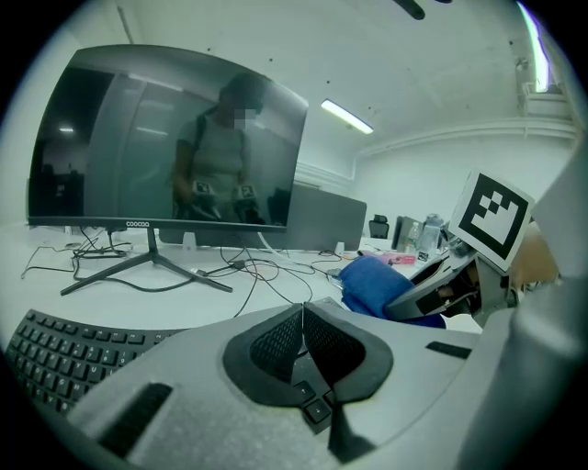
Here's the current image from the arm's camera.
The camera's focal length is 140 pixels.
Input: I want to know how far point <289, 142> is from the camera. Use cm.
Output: It's about 29.6 centimetres away.
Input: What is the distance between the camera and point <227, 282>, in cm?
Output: That's 25.1 centimetres.
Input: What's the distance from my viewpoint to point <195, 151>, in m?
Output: About 0.189 metres from the camera.
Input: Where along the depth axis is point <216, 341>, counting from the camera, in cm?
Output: Point <216, 341> sits about 5.1 centimetres away.
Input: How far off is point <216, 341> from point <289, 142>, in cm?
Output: About 36.7 centimetres, straight-line.
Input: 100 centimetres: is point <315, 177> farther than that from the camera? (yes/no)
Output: Yes
